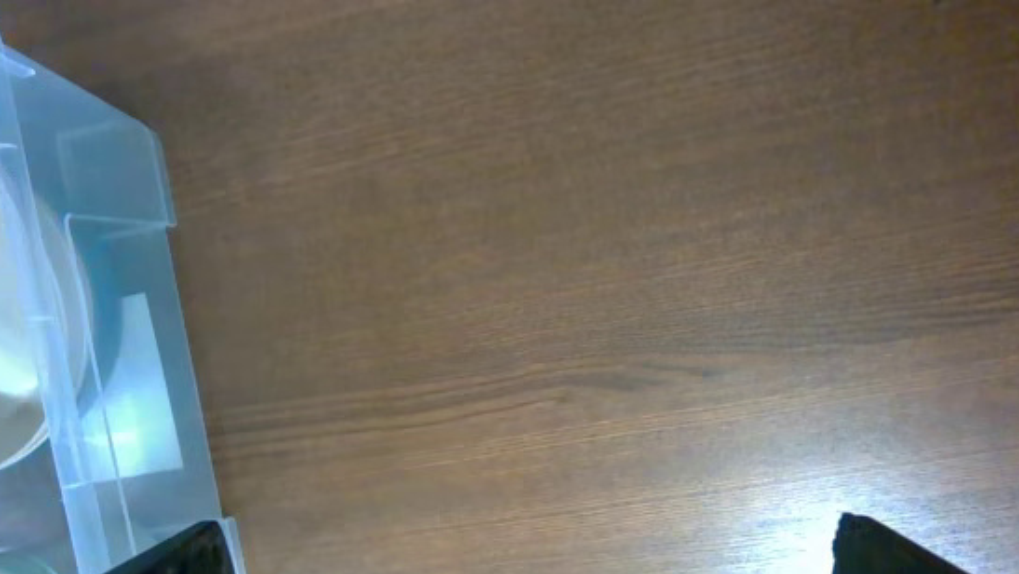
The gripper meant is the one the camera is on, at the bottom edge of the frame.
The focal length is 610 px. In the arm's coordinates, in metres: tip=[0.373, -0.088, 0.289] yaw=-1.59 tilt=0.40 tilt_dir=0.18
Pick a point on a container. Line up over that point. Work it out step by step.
Container: at (99, 492)
Where the gripper would land: (559, 372)
Offset right in the image ~ -0.222 m
Offset up in the image ~ -0.051 m
Image right, in the arm's axes = (cos(yaw), sin(yaw)) = (cos(-1.59), sin(-1.59)) = (-0.019, -1.000)
Image up, in the arm's axes = (-sin(yaw), cos(yaw)) = (1.000, -0.019)
Move = offset right * image right + offset up * image up = -0.222 * (-0.019, -1.000) + (-0.051) * (1.000, -0.019) = (-0.047, 0.223) m
Goal = tip + move = (0.373, -0.088) + (-0.047, 0.223) = (0.326, 0.135) m
Distance to move = sqrt((-0.047)**2 + 0.223**2) = 0.228 m
Lined up already (within 0.02 m)? 0.228 >= 0.02, so no
